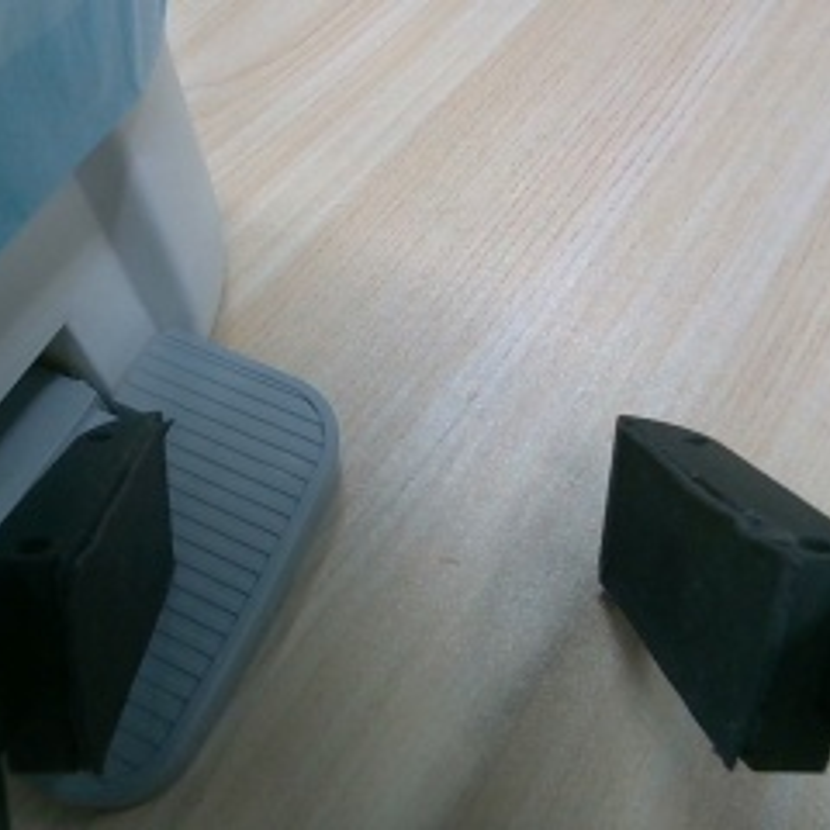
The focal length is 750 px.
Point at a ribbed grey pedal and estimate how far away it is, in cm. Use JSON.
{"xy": [254, 434], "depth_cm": 11.9}
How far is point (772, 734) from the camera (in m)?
0.069
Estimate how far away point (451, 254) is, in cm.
14.9
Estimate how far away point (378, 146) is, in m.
0.171
